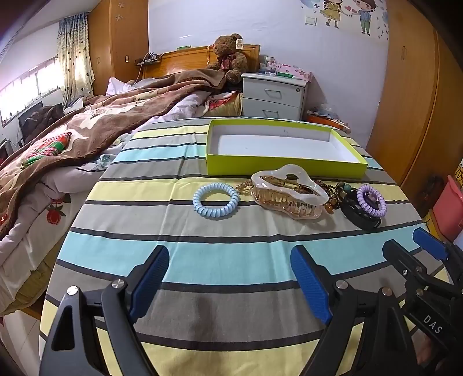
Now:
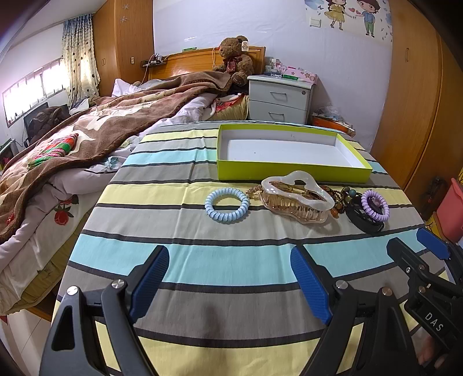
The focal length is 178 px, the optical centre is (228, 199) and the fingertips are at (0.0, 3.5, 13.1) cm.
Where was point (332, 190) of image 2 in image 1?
[326, 185]
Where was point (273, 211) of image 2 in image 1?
[264, 207]
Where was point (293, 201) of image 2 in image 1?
[284, 196]
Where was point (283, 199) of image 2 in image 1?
[274, 194]
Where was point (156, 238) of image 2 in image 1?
[143, 235]
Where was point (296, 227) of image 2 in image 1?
[288, 223]
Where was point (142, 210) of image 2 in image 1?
[129, 206]
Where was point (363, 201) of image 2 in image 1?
[358, 196]
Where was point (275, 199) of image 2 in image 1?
[265, 194]
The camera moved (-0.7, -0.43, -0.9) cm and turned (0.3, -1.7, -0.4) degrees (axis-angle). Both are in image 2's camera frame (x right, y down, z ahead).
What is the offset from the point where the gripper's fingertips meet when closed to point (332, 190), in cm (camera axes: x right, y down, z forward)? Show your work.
Same point in image 1: (326, 185)
Lens distortion: too large to triangulate
Depth by eye ≈ 23.4 cm
Right of the camera ≈ 15.6 cm
Down from the camera ≈ -1.3 cm
From the fingertips = (right, down, depth) − fingertips = (15.6, -1.3, 23.4) − (0.0, 3.5, 13.1) = (15.6, -4.8, 10.3) cm
Between the fingers? no
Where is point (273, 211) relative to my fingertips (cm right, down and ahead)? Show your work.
Same point in image 1: (264, 207)
Lens distortion: small
Without the rotation = (264, 207) rotated by (-0.3, 1.7, 0.4) degrees = (269, 208)
Parallax in x = 269 − 273 = -4 px, too small to triangulate
Depth by eye ≈ 21.5 cm
Right of the camera ≈ 5.5 cm
Down from the camera ≈ 1.6 cm
From the fingertips = (right, down, depth) − fingertips = (5.5, 1.6, 21.5) − (0.0, 3.5, 13.1) = (5.5, -1.9, 8.4) cm
Between the fingers? no
